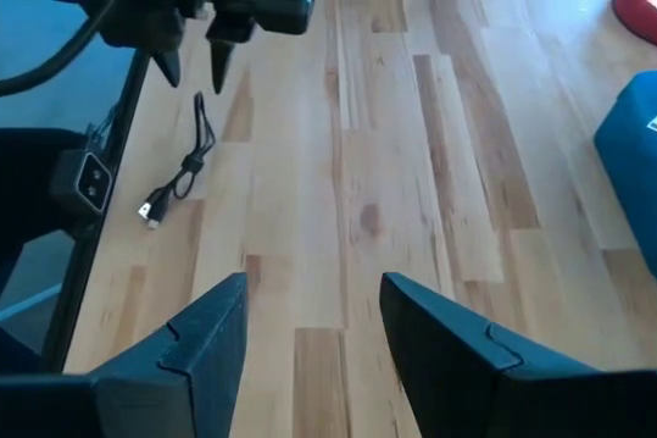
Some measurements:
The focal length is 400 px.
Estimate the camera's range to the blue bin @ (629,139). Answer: Approx. 0.351 m.
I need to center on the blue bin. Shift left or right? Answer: Right.
